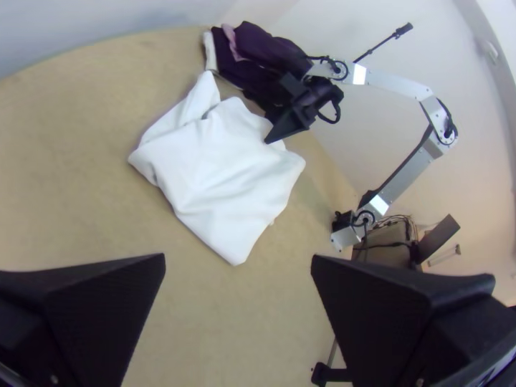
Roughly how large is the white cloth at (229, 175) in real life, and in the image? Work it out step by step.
Actual size ≈ 24.2 cm
Opposite edges: (164, 116), (275, 217)
Apparent size = √((275 - 164)² + (217 - 116)²) = 150 px
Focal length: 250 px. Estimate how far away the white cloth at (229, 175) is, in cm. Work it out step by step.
Distance from the camera = focal length × actual size / apparent size = 250 × 24.2 / 150 = 40.3 cm
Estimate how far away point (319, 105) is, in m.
0.465
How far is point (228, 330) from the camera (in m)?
0.307
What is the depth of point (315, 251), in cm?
50.2
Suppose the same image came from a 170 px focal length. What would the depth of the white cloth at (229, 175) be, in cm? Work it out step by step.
Distance from the camera = focal length × actual size / apparent size = 170 × 24.2 / 150 = 27.4 cm
